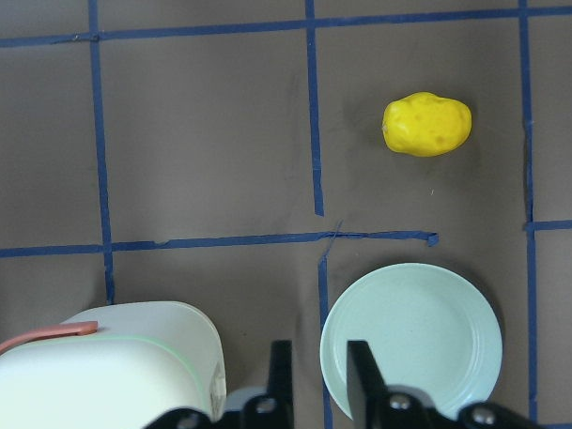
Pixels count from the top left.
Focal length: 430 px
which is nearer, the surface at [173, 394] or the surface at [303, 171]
The surface at [173, 394]

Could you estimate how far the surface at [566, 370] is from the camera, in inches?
19.7 in

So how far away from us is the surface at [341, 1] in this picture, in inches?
18.7 in

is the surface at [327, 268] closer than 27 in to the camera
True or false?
True

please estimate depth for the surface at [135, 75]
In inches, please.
19.1 in

